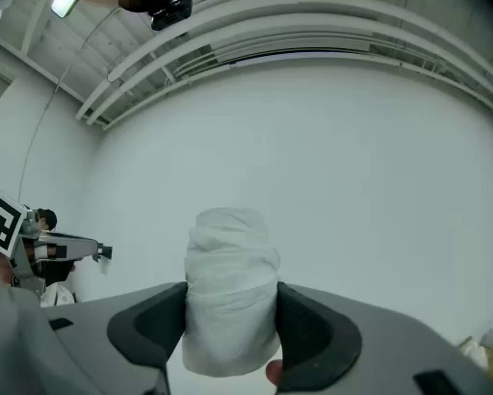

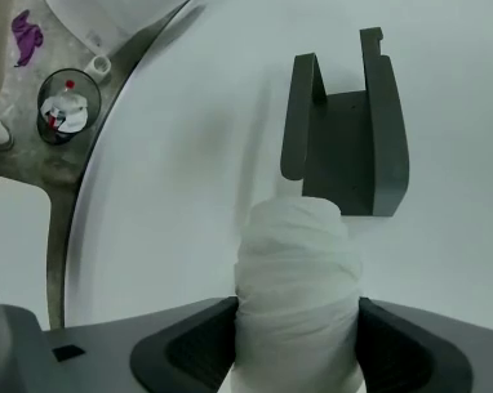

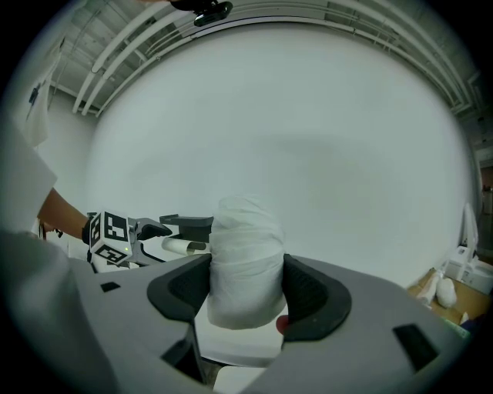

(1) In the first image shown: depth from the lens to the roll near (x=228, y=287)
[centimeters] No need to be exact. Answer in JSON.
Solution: {"estimate_cm": 8}
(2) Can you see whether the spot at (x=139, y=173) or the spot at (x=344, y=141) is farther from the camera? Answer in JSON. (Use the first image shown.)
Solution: {"estimate": "spot at (x=139, y=173)"}
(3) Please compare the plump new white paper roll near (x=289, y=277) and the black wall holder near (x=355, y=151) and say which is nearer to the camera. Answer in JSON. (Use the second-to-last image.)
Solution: {"estimate": "plump new white paper roll"}
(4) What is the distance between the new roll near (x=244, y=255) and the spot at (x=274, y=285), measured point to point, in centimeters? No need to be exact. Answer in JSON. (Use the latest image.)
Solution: {"estimate_cm": 4}
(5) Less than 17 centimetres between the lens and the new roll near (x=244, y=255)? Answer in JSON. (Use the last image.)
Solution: {"estimate": true}
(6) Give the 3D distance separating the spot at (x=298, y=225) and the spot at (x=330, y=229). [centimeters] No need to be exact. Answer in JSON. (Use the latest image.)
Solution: {"estimate_cm": 10}
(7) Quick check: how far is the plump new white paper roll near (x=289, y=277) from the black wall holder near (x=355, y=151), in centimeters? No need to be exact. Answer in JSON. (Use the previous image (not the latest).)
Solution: {"estimate_cm": 16}
